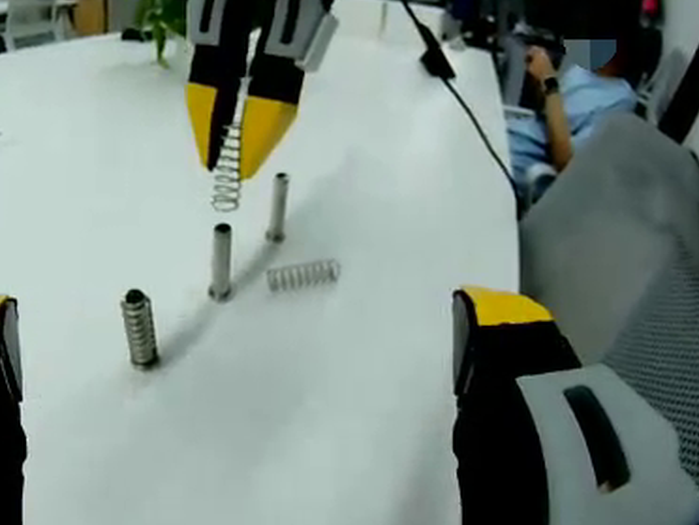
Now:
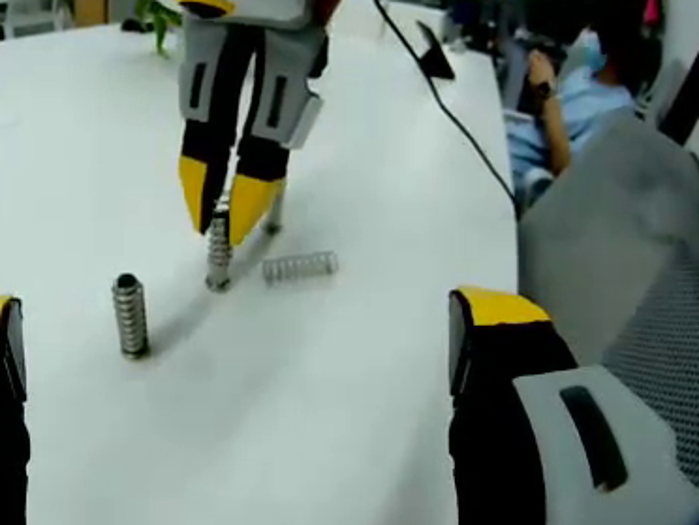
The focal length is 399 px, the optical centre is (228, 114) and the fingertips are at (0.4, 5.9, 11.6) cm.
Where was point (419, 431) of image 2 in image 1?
[424, 436]
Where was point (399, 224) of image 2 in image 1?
[401, 228]
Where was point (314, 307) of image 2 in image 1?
[317, 314]
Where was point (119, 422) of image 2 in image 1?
[129, 431]
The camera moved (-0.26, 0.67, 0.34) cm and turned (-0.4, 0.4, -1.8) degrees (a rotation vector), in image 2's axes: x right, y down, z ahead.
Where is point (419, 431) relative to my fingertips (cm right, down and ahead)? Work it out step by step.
In image 1: (424, 436)
Lens distortion: too large to triangulate
Depth by eye: about 14.2 cm
Right of the camera: about 10.1 cm
Down from the camera: about 16.8 cm
From the fingertips = (right, down, depth) - fingertips = (10.1, 16.8, 14.2) - (0.4, 5.9, 11.6) = (9.7, 10.9, 2.6) cm
Would the fingertips close on that exact spot? no
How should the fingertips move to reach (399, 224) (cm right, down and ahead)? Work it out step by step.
In image 1: (401, 228)
Lens distortion: too large to triangulate
Depth by eye: about 33.1 cm
Right of the camera: about 15.6 cm
Down from the camera: about 10.1 cm
From the fingertips = (right, down, depth) - fingertips = (15.6, 10.1, 33.1) - (0.4, 5.9, 11.6) = (15.2, 4.2, 21.5) cm
Would the fingertips close on that exact spot? no
